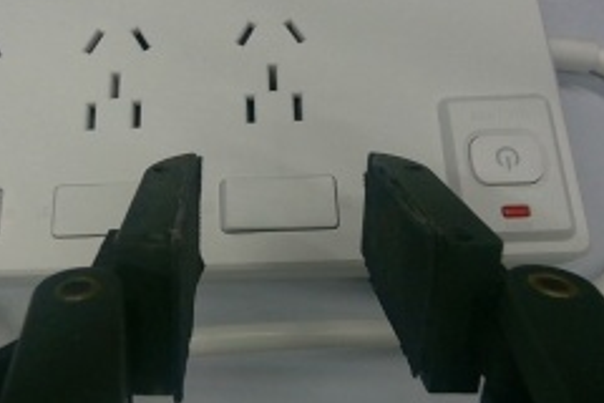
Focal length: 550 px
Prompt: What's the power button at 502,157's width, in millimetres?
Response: approximately 12 mm

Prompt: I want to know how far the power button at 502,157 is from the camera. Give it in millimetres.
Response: approximately 137 mm

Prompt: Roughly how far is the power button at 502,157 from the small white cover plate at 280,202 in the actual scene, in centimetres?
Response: approximately 5.7 cm

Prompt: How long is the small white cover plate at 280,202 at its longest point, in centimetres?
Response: approximately 2.9 cm

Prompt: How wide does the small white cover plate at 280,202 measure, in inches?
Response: approximately 0.5 in

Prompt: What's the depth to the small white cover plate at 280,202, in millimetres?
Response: approximately 139 mm

